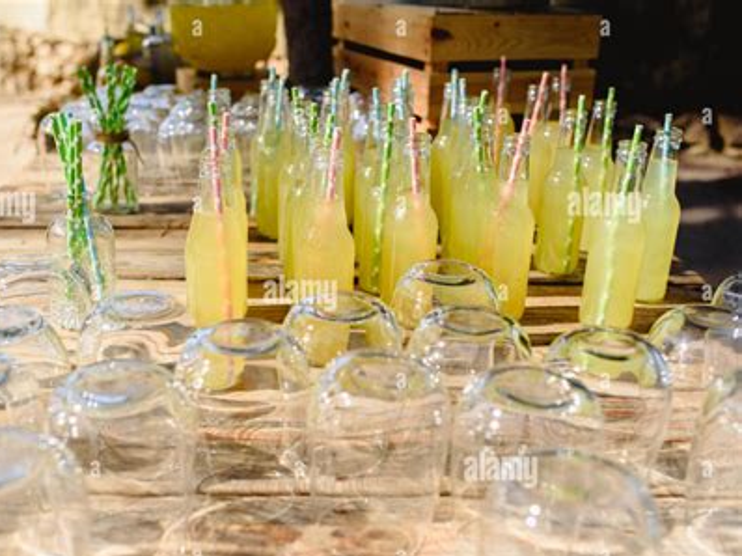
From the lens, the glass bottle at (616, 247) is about 1.4 meters away.
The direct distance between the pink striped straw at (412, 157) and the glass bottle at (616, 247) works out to 0.2 meters.
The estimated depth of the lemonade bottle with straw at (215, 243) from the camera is 1.3 meters.
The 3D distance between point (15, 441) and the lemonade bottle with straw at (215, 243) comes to 0.4 meters.
